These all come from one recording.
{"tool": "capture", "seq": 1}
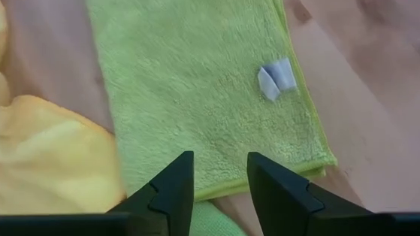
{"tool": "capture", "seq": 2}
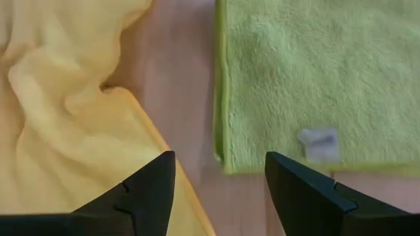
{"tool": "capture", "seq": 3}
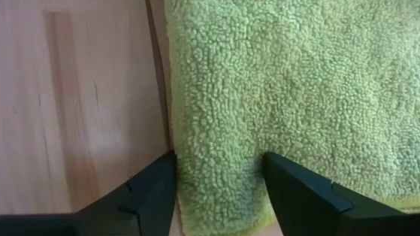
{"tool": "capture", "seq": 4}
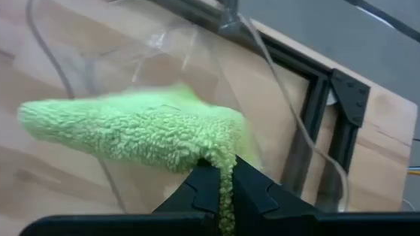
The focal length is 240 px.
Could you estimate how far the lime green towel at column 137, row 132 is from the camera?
~10.3 cm
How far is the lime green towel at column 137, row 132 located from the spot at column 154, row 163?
~1.5 cm
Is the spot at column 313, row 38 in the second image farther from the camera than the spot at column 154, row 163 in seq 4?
yes
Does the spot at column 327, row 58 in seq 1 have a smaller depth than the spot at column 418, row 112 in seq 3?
no
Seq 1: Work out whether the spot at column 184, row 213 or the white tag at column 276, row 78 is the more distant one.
the white tag at column 276, row 78
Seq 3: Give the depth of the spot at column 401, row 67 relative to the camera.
~12.7 cm
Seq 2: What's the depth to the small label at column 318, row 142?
~16.7 cm
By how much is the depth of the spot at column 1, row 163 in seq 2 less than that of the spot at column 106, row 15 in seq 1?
3.8 cm
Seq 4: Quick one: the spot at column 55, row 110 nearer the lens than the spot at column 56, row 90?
yes
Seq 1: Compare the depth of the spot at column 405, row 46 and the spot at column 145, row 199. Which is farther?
the spot at column 405, row 46
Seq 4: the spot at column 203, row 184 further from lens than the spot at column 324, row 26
no
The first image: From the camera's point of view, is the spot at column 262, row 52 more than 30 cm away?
no
